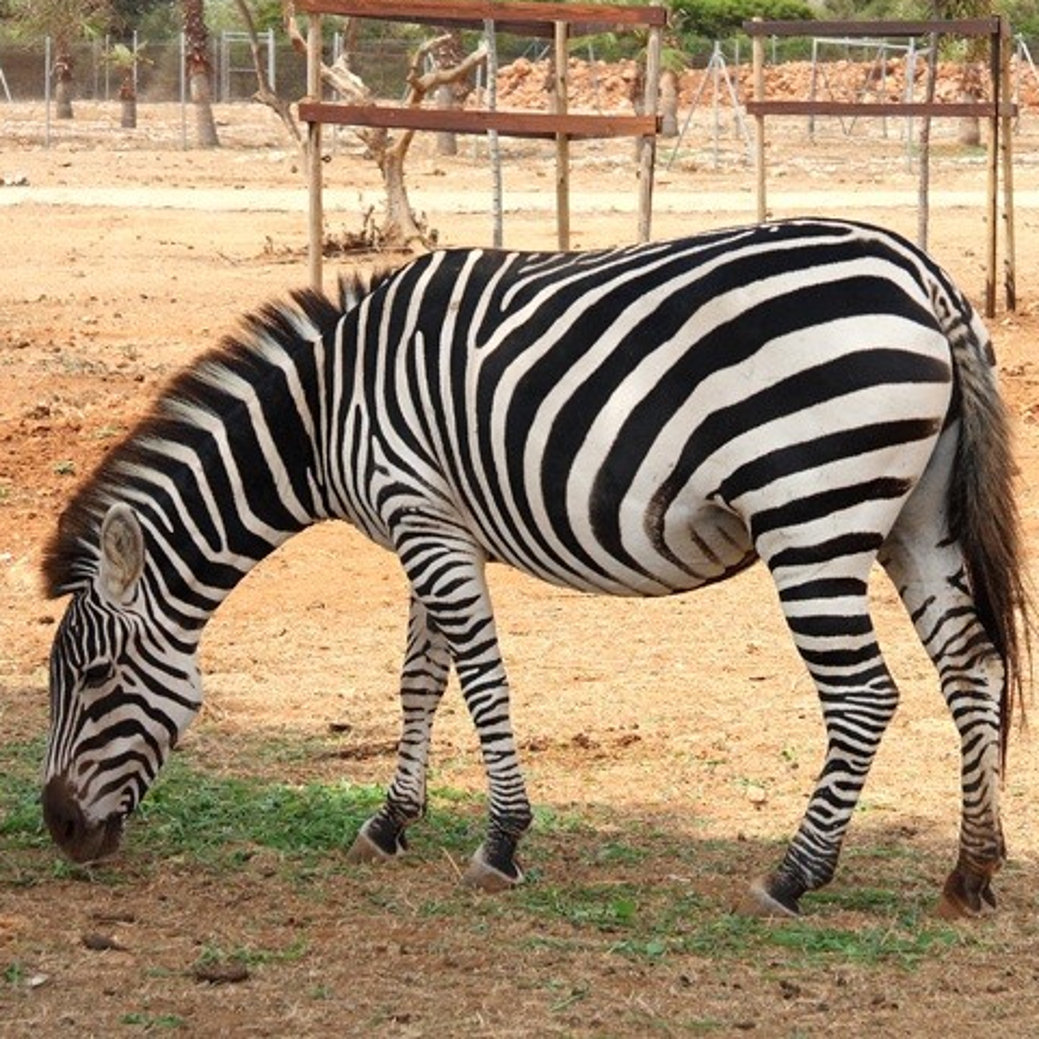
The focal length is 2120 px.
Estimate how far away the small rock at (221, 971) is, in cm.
486.7
